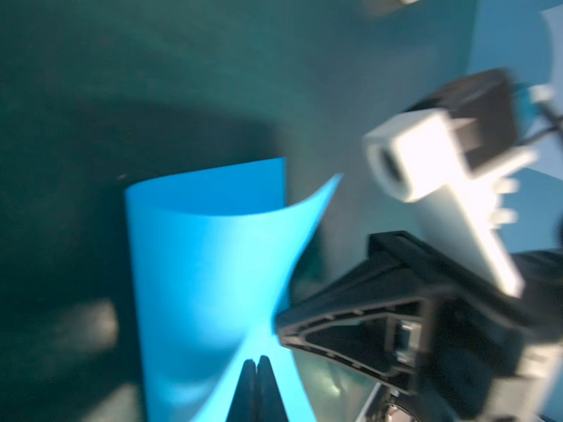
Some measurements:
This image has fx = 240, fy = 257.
distance camera the spot at pixel [329, 390]
Answer in centimeters. Return JSON.
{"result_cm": 22.3}
How long would a straight line from the spot at pixel [124, 152] to the spot at pixel [329, 390] be (centimeters)? Return JSON.
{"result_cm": 25.2}
The spot at pixel [131, 377] vs the spot at pixel [529, 245], which is nearer the lens? Return JSON.
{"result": "spot at pixel [131, 377]"}
Find out if the spot at pixel [124, 152] is farther than 9 centimeters from the camera
Return JSON.
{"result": false}
